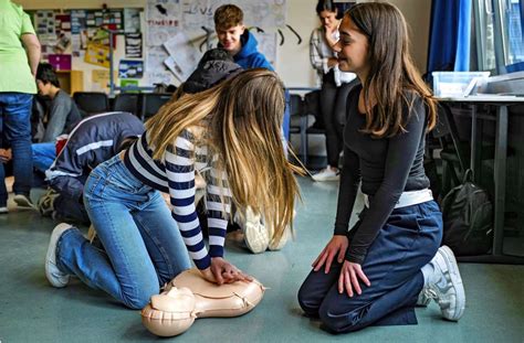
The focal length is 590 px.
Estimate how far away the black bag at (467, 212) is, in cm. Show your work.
Edge pixels: (467, 169), (467, 255)
True size ≈ 35.3 cm
Size in the image = 255 − 169 = 86 px
Distance = focal length × true size / size in the image = 590 × 35.3 / 86 = 242.2 cm
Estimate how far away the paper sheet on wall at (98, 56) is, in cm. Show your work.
Edge pixels: (84, 55), (109, 55)
True size ≈ 27.0 cm
Size in the image = 109 − 84 = 25 px
Distance = focal length × true size / size in the image = 590 × 27.0 / 25 = 637.2 cm
